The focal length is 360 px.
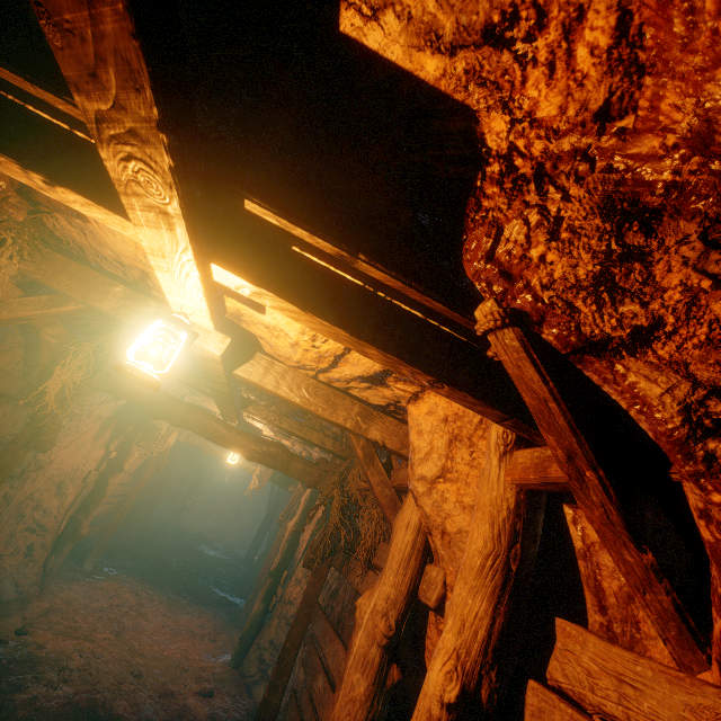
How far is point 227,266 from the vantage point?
1.64 meters

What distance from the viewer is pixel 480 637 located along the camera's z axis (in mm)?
1641

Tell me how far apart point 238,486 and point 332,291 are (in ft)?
79.7

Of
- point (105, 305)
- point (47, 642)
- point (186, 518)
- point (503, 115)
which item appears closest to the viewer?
point (503, 115)

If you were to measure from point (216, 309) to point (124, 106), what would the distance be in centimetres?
121

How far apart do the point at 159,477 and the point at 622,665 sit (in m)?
14.8

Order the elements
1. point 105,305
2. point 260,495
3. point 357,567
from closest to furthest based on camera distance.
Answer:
1. point 105,305
2. point 357,567
3. point 260,495

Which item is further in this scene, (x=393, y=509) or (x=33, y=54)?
(x=393, y=509)

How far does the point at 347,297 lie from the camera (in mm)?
1757

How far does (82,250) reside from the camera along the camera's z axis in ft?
11.0

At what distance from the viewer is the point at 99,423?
24.0ft

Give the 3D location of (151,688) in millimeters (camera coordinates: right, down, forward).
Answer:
(-3304, 5192, 5699)

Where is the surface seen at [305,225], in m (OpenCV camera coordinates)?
(-0.22, -0.54, 1.45)

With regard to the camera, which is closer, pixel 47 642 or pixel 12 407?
pixel 12 407

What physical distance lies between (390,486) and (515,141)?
325cm

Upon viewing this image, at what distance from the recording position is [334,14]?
3.46 feet

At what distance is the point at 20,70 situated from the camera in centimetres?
133

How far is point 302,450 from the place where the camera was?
8.60 meters

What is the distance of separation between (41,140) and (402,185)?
1613mm

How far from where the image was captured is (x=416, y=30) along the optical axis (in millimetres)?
1003

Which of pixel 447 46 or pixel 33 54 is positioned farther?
pixel 33 54

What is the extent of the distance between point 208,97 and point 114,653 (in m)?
8.57

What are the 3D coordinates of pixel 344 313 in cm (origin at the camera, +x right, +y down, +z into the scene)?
(-8, -22, 172)
